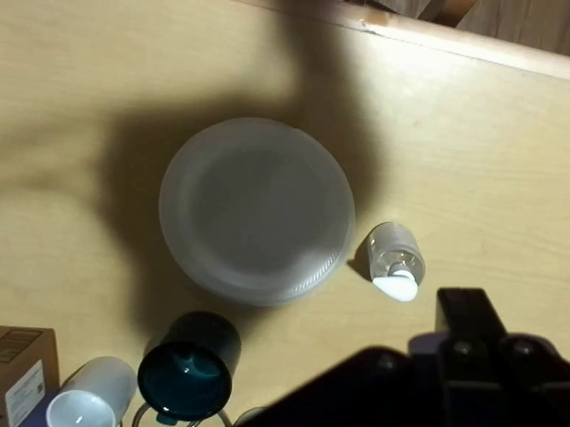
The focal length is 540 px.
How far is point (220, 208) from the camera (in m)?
0.618
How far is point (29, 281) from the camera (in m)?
0.641
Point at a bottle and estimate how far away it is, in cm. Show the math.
Position in the image: (396, 260)
Edge pixels: (370, 263), (423, 260)
Apparent size = √((423 − 370)² + (263 − 260)²) = 53 px
True size ≈ 5.7 cm
Depth = focal length × true size ÷ apparent size = 540 × 5.7 ÷ 53 = 58.1 cm
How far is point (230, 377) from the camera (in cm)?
58.7
